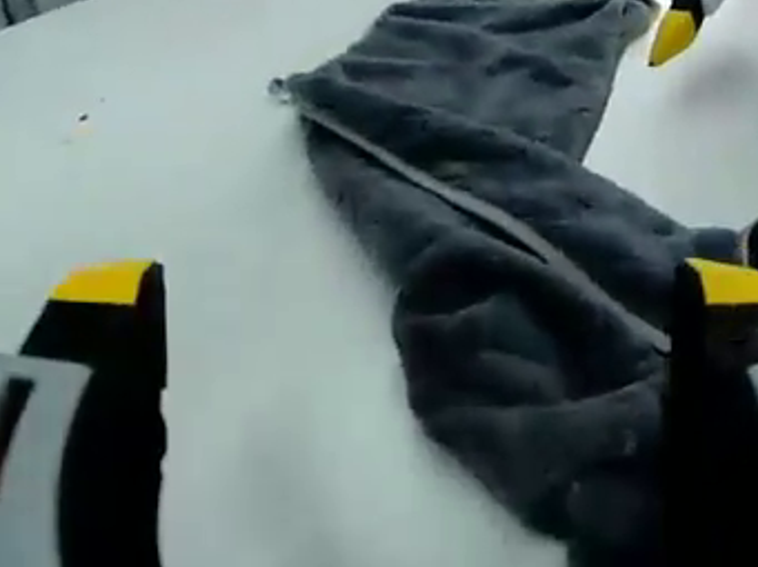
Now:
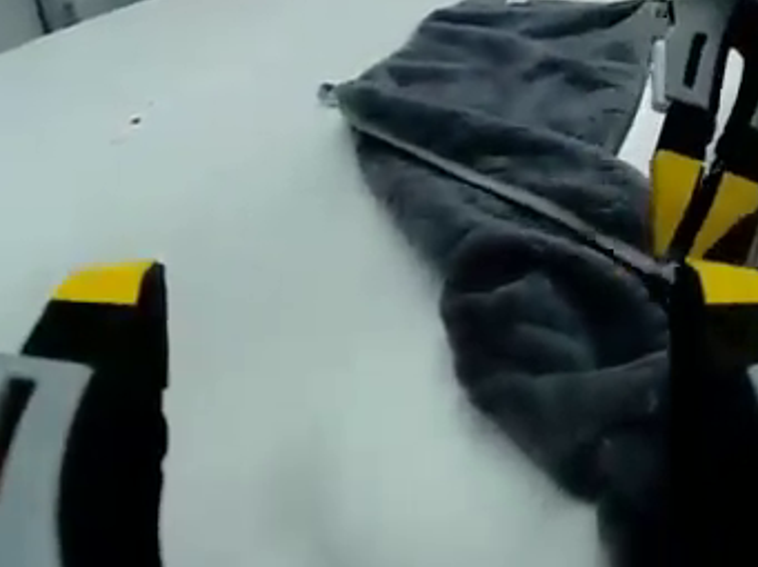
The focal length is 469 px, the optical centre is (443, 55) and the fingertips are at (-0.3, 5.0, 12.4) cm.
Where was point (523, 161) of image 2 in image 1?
[484, 168]
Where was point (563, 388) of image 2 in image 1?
[532, 422]
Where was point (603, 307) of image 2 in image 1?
[575, 333]
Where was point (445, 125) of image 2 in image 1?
[403, 122]
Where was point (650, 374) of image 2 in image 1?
[627, 410]
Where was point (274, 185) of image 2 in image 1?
[223, 186]
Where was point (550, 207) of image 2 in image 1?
[513, 221]
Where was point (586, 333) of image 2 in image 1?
[557, 361]
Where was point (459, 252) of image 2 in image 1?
[419, 262]
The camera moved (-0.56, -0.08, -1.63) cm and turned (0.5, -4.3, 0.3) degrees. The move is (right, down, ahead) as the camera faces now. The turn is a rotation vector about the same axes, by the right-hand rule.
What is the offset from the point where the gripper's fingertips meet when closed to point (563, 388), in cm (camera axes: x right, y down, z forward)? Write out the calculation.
Match in image 1: (532, 422)
Lens distortion: too large to triangulate
Depth ~ 13.9 cm
Right of the camera ~ 4.5 cm
Down from the camera ~ 12.5 cm
From the fingertips = (right, down, depth) - fingertips = (4.5, 12.5, 13.9) - (-0.3, 5.0, 12.4) = (4.8, 7.5, 1.5) cm
Between the fingers? no
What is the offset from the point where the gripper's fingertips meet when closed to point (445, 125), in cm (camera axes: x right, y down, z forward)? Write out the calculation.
Match in image 1: (403, 122)
Lens distortion: small
With the camera's turn undone = (403, 122) rotated by (-0.5, 4.3, -0.3) degrees = (439, 126)
Parallax in x = 439 - 445 = -6 px, too small to triangulate
Depth ~ 29.9 cm
Right of the camera = (x - centre x) * depth / focal length = (445 - 443) * 29.9 / 469 = 0.1 cm
Down from the camera = (y - centre y) * depth / focal length = (125 - 55) * 29.9 / 469 = 4.5 cm
From the fingertips = (right, down, depth) - fingertips = (0.1, 4.5, 29.9) - (-0.3, 5.0, 12.4) = (0.4, -0.5, 17.5) cm
Between the fingers? no
